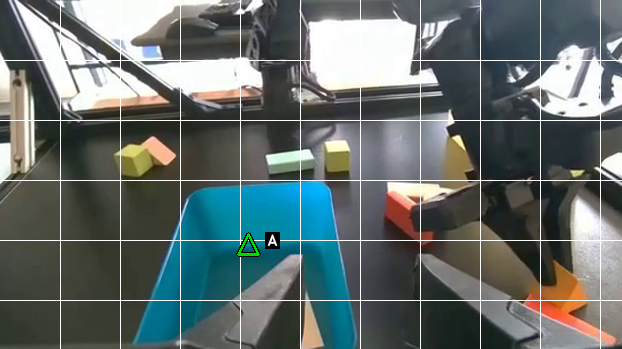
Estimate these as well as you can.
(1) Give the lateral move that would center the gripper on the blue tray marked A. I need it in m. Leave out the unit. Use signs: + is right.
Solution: -0.09
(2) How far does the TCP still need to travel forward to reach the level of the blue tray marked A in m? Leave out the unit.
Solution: 0.24
